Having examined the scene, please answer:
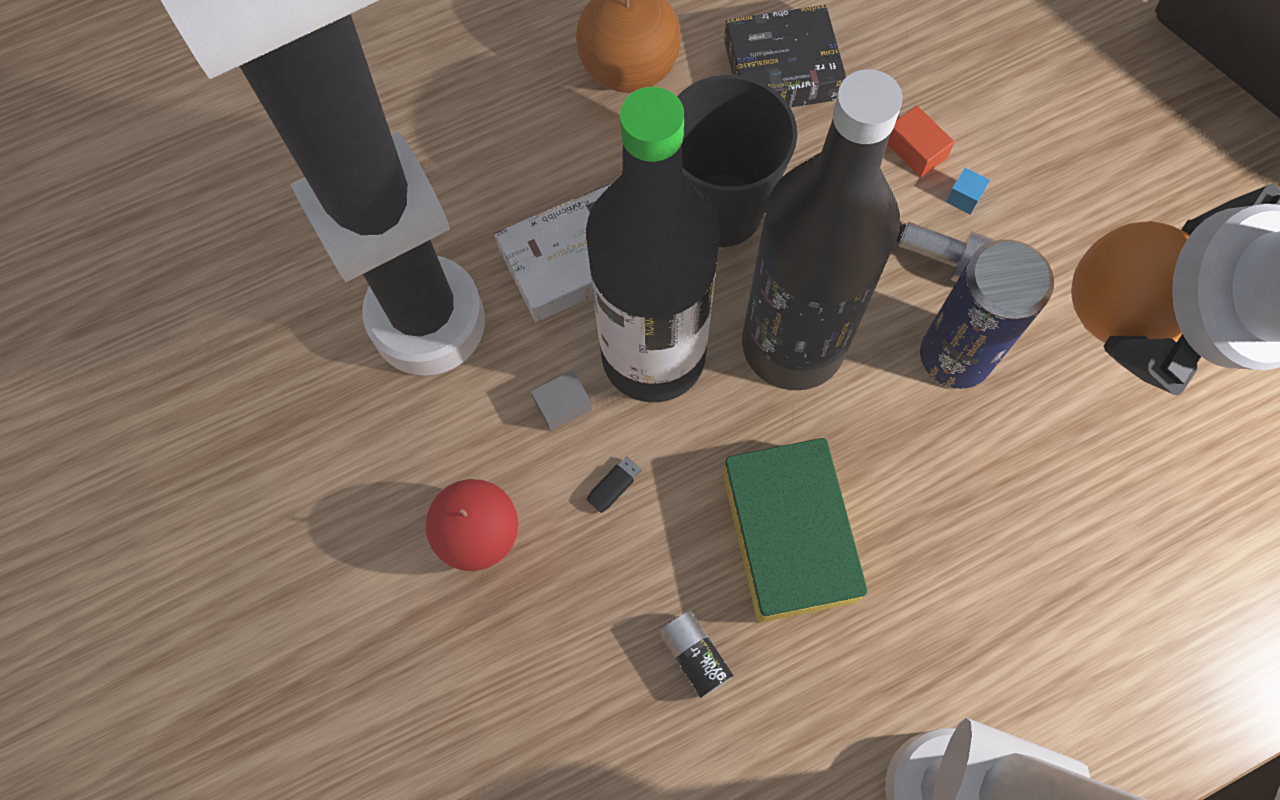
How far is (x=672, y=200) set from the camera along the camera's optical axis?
56.4cm

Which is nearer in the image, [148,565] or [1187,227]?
[1187,227]

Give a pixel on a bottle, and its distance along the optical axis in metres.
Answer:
[653,257], 0.589 metres

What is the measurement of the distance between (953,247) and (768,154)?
149 mm

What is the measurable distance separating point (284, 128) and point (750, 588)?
0.42 metres

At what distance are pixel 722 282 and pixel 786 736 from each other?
12.77 inches

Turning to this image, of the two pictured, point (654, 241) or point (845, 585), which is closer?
point (654, 241)

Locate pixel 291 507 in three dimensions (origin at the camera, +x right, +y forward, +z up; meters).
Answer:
(-0.242, 0.761, -0.075)

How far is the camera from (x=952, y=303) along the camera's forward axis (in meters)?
0.70

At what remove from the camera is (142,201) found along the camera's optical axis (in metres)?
0.84

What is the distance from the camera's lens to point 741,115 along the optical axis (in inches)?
30.62

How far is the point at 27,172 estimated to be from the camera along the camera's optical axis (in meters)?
0.85

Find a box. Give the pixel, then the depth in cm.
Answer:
[788,53], 84.8 cm

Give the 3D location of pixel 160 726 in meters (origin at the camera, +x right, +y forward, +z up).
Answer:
(-0.312, 0.714, -0.213)

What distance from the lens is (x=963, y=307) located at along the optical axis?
26.94 inches

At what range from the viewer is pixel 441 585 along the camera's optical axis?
742 mm

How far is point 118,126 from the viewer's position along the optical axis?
34.10 inches

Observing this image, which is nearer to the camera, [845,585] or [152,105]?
[845,585]

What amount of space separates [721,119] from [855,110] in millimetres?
284
